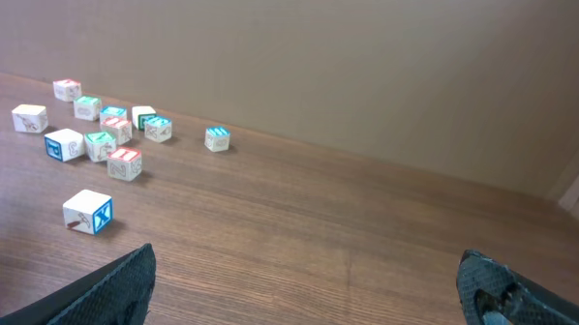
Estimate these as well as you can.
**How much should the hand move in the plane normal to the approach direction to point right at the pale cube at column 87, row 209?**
21.5 centimeters left / 10.7 centimeters down

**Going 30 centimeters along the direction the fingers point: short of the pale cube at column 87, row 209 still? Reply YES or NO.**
NO

